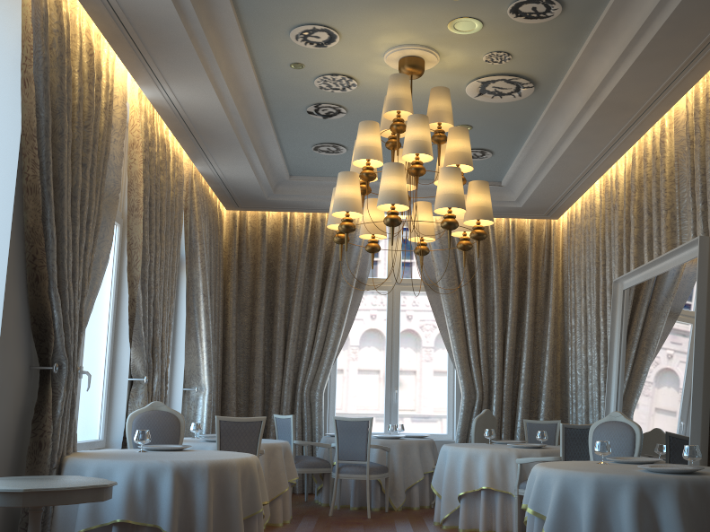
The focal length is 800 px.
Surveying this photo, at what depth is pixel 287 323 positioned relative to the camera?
1181 cm

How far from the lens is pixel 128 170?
7768mm

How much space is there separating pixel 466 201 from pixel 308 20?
198cm

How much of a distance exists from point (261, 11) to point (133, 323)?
3.32 m

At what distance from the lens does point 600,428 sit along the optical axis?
267 inches

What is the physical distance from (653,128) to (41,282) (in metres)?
6.02

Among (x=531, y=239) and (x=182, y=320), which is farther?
(x=531, y=239)

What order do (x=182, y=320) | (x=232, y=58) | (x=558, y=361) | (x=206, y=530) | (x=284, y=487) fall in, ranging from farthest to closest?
(x=558, y=361) → (x=182, y=320) → (x=284, y=487) → (x=232, y=58) → (x=206, y=530)

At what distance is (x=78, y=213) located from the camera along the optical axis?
5990mm

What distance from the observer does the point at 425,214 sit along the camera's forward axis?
7369 millimetres

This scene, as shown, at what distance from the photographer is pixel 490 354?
11.6 meters

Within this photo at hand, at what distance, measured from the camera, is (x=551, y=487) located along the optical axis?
5299 millimetres

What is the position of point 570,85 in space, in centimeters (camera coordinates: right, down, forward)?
(204, -171, 749)

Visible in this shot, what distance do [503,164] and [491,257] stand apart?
2.02 metres

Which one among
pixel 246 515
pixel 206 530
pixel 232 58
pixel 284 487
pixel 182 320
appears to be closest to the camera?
pixel 206 530

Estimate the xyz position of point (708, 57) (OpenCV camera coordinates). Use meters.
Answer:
(2.85, -1.68, 6.33)

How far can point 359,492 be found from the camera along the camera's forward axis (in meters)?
9.64

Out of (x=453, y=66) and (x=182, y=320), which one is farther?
(x=182, y=320)

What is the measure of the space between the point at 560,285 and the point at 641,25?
6.32m

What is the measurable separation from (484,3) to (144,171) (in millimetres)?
3716

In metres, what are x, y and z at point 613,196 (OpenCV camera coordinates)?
(3.12, -0.83, 9.49)

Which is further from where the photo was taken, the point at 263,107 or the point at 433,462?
the point at 433,462

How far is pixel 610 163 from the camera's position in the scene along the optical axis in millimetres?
9099
